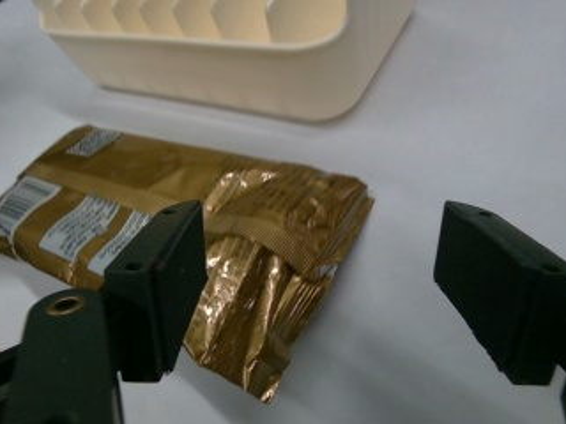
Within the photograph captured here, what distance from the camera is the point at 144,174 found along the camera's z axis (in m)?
0.176

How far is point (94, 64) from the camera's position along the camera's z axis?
25.0 centimetres

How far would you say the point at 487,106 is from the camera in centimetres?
18.3

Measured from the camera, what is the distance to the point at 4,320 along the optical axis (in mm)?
180

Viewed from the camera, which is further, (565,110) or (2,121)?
(2,121)

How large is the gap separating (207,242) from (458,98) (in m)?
0.144

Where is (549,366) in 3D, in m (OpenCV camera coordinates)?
(0.049, 0.029, 0.070)

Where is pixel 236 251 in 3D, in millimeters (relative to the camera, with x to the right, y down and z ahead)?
(-16, 14, 134)

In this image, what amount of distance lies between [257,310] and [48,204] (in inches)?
4.63

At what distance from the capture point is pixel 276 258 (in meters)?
0.132

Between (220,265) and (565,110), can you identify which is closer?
(220,265)

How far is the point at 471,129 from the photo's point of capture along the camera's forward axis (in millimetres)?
178

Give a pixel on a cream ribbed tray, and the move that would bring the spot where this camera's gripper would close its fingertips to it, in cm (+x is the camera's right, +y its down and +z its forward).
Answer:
(250,53), offset (-2.5, -7.9, 5.9)

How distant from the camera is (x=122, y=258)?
0.248 ft

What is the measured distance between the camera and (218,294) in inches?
5.10

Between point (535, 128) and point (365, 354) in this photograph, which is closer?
point (365, 354)

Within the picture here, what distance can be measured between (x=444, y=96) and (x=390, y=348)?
13.2cm

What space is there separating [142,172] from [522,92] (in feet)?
0.607
